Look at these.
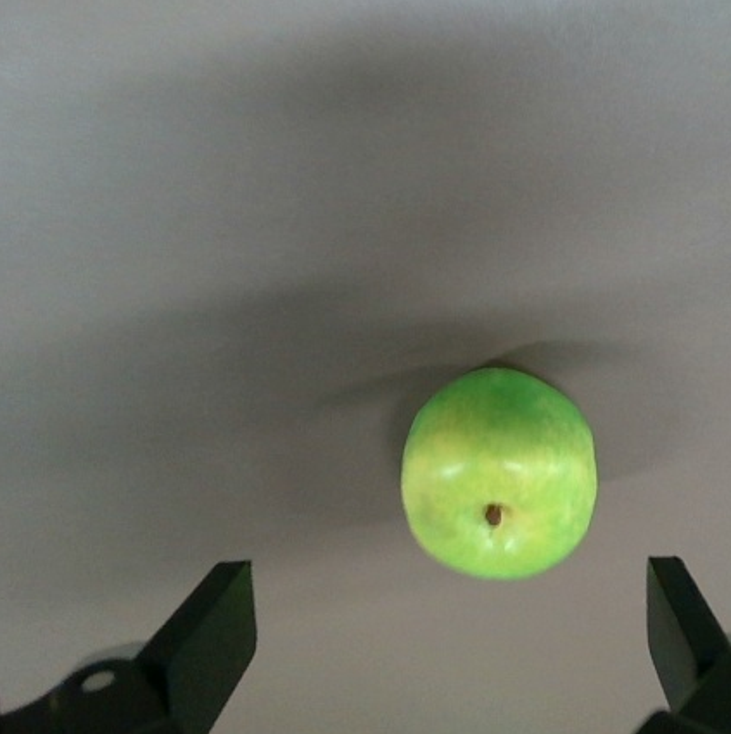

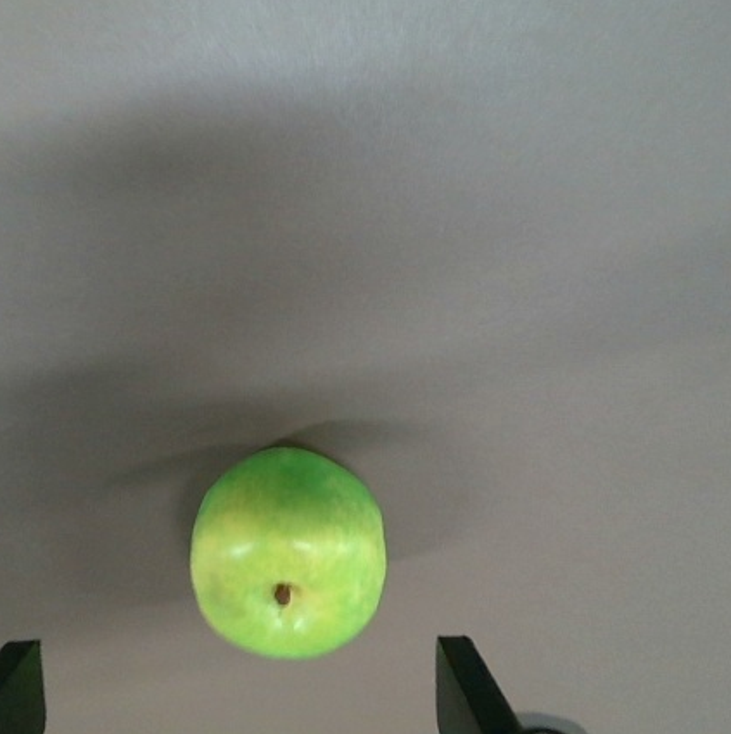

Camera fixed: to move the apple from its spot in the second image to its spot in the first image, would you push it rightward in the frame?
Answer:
yes
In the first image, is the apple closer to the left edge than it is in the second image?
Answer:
no
